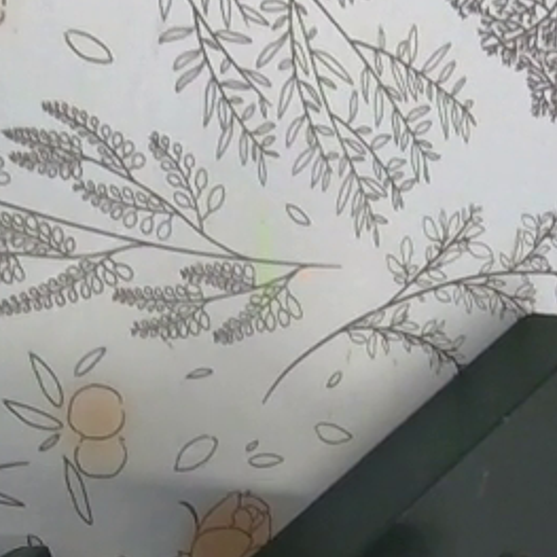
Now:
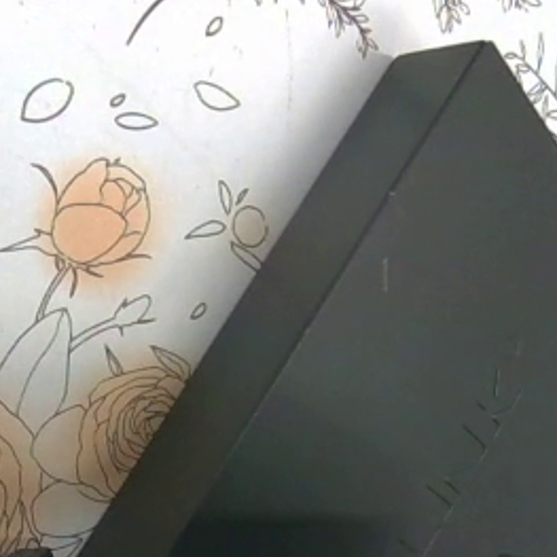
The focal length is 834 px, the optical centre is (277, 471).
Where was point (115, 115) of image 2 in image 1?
[249, 457]
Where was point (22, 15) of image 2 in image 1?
[182, 392]
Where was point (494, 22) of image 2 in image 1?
out of view
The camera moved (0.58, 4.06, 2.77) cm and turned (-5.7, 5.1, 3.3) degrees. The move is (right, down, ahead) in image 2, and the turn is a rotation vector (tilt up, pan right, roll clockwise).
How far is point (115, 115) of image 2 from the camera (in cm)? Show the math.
In image 1: (249, 457)
Lens distortion: small
Corrected for the turn = (249, 457) rotated by (5.7, -5.1, -3.3) degrees = (171, 377)
Disparity in y = 377 - 115 = 262 px
Pixels from centre = 377 - 471 = -94 px
Depth = (focal length × move down - pixels from centre × move ahead) / disparity = (834 × 4.06 - (-94) × 2.77) / 262 = (3386.04 - (-260.38)) / 262 = 3646.42 / 262 = 13.9 cm
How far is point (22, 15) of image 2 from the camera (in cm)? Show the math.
In image 1: (182, 392)
Lens distortion: too large to triangulate
Estimated depth ≈ 12.5 cm
